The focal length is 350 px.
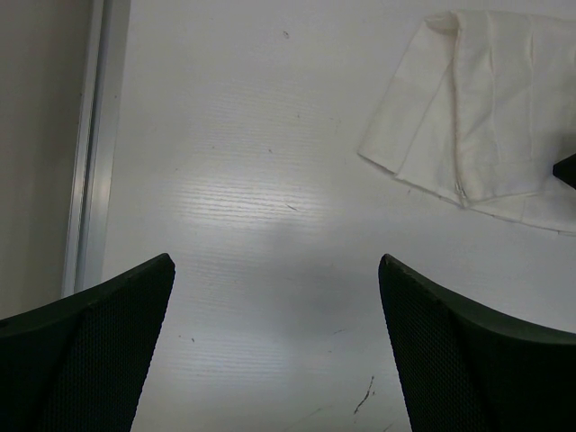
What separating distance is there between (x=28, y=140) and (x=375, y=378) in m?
0.392

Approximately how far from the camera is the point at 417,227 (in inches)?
13.40

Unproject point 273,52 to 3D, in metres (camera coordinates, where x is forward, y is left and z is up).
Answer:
(0.342, 0.014, 0.162)

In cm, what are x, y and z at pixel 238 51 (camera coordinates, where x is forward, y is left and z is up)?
(34.1, 4.9, 16.3)

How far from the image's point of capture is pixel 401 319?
115 millimetres

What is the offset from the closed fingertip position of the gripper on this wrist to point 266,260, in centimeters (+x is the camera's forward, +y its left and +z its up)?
(18.8, 1.4, -2.3)

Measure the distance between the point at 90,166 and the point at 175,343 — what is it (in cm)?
19.2

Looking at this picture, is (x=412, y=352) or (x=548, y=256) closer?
(x=412, y=352)

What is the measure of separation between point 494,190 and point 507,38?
15.2 centimetres

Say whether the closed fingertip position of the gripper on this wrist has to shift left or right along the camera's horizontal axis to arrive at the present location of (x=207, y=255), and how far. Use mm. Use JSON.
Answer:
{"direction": "left", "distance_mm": 71}

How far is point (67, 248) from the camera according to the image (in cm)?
35.0

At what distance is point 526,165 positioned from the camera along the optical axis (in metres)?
0.342

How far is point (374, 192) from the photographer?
340mm

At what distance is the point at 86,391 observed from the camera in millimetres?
85

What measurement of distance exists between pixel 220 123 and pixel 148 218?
0.114m

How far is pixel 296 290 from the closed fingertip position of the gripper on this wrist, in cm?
19.5

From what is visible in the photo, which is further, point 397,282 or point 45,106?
point 45,106

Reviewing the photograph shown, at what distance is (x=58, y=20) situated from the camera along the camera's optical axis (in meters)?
0.326

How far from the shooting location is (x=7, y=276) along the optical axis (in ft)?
1.034

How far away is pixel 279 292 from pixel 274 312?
20 mm

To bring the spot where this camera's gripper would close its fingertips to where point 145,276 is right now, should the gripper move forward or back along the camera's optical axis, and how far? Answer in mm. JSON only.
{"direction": "back", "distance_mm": 30}

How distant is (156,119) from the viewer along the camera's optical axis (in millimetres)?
339

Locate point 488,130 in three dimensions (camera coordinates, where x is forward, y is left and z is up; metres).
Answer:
(0.343, -0.196, 0.087)

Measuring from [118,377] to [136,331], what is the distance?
1.5 cm

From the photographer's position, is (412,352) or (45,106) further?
(45,106)
